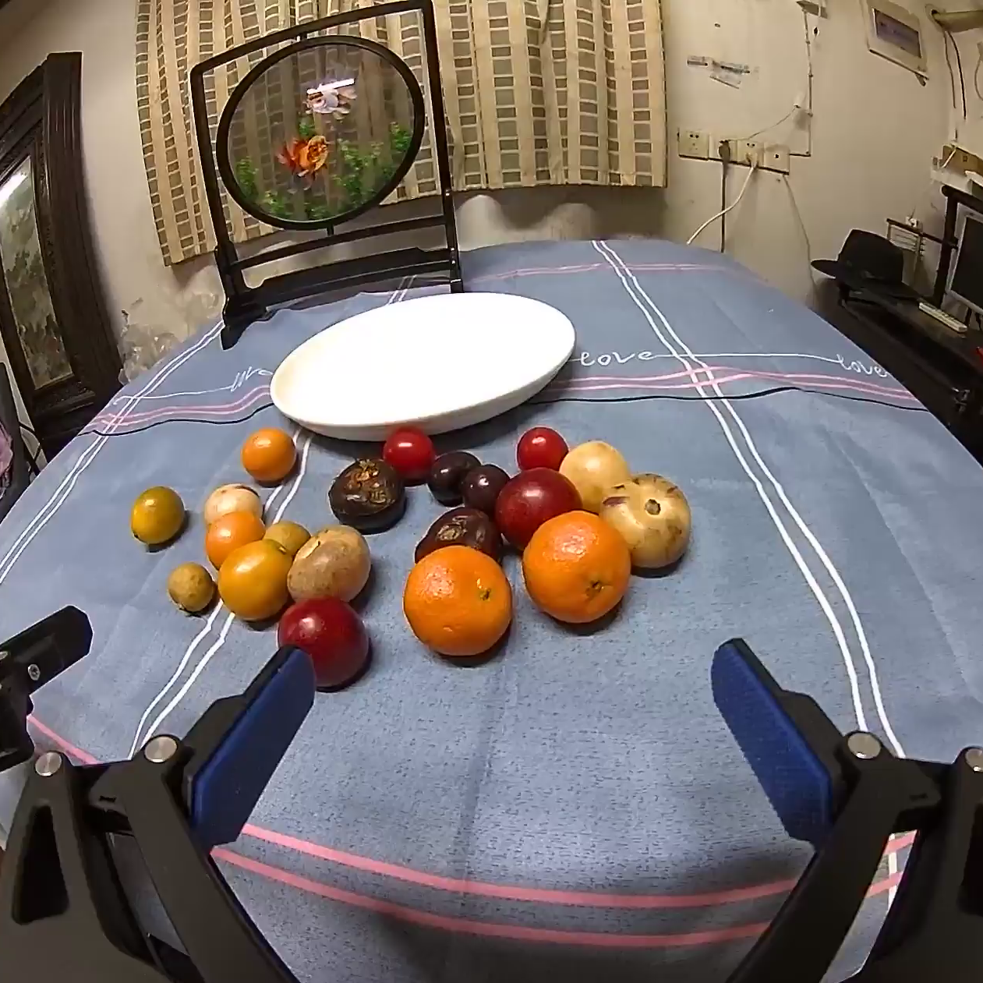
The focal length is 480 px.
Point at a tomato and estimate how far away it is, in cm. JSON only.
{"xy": [540, 448], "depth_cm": 26.6}
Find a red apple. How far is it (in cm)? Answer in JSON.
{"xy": [323, 627], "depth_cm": 17.4}
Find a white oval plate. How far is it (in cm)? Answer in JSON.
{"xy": [440, 364], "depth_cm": 40.2}
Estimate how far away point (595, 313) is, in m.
0.468
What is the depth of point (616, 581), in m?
0.188
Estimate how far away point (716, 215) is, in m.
1.046
